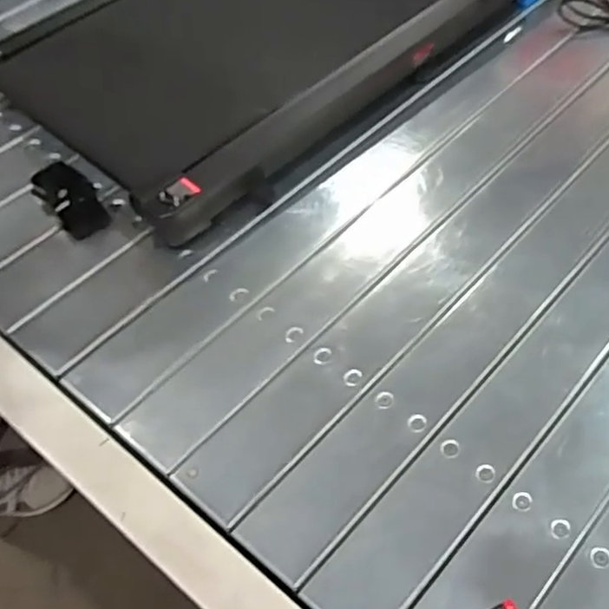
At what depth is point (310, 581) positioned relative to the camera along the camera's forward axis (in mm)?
627

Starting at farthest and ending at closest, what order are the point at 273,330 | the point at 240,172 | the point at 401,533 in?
the point at 240,172 → the point at 273,330 → the point at 401,533

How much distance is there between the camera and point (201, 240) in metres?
0.955

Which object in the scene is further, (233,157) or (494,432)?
(233,157)

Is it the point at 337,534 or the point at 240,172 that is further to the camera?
the point at 240,172

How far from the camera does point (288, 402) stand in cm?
75.1

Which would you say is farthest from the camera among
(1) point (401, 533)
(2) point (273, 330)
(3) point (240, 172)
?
(3) point (240, 172)

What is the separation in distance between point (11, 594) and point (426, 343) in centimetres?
113.7

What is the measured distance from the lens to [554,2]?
1222 millimetres

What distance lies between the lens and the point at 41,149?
1131 mm

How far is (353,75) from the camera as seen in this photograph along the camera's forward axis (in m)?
1.066

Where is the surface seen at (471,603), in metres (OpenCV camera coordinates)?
(0.170, 0.307, 0.586)

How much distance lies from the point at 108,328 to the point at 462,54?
77.6 cm

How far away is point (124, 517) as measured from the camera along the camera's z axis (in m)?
0.698

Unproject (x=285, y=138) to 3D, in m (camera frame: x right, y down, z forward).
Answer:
(-0.017, -0.238, 0.998)

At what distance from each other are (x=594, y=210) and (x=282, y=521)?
657 mm

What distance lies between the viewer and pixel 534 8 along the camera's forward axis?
4.101ft

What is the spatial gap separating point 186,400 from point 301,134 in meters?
0.455

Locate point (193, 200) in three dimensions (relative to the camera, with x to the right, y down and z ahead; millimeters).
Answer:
(-138, -130, 910)

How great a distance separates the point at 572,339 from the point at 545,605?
1.145 ft

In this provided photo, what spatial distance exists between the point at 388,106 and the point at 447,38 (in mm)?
166

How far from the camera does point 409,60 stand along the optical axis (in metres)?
1.113

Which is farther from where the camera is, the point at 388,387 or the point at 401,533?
the point at 388,387
